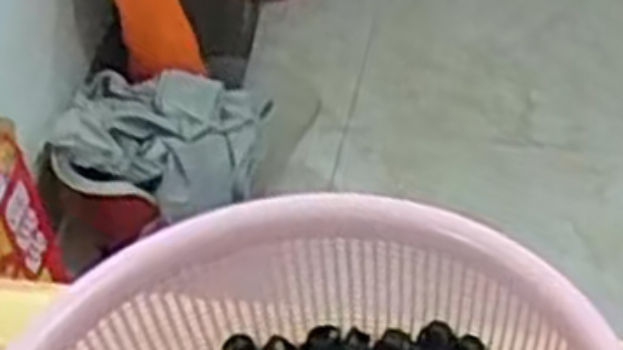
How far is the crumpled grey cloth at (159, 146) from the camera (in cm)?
156.3
